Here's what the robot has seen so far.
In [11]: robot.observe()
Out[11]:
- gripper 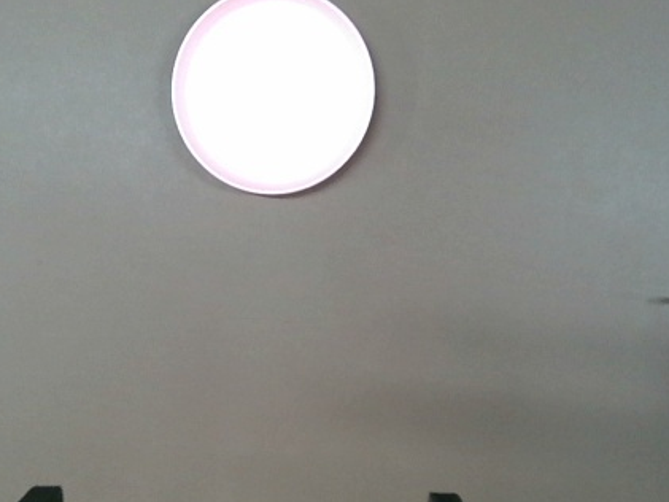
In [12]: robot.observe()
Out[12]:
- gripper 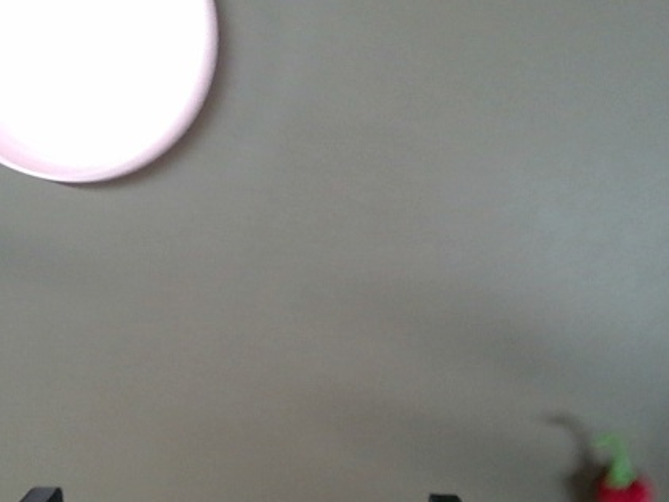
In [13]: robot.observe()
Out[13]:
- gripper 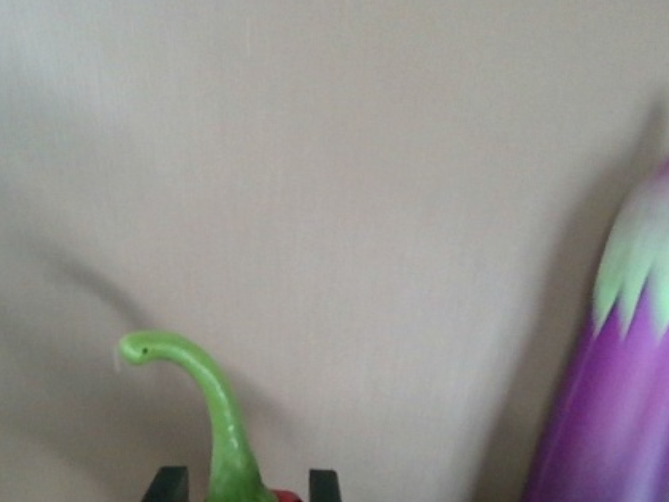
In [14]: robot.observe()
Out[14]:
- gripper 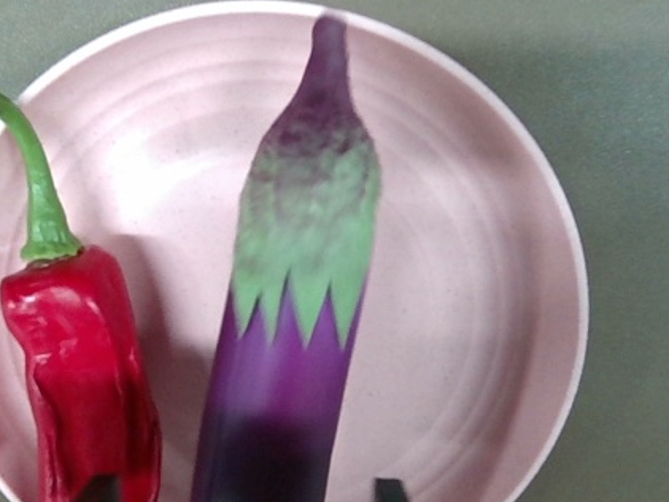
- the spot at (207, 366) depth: 206 millimeters
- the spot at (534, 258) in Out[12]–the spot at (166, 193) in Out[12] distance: 273 millimeters
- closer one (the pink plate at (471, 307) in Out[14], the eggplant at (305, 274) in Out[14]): the eggplant
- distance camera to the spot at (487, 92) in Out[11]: 639 millimeters
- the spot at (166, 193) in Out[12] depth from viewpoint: 441 millimeters
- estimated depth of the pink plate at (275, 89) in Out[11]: 624 millimeters
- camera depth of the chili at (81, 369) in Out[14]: 163 millimeters
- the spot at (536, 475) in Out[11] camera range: 664 millimeters
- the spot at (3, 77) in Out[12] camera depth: 415 millimeters
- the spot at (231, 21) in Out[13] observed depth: 186 millimeters
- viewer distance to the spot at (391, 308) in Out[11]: 649 millimeters
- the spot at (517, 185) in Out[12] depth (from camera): 458 millimeters
